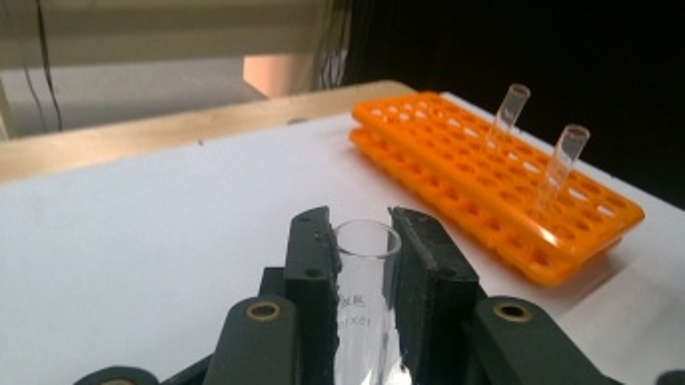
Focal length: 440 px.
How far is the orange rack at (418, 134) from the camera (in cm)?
36.8
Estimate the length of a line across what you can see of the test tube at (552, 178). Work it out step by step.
True size ≈ 6.5 cm
Edges: (537, 210), (579, 127)
Apparent size = √((579 − 537)² + (210 − 127)²) = 93 px
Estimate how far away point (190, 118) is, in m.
0.492
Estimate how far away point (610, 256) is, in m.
0.376
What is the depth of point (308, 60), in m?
1.849
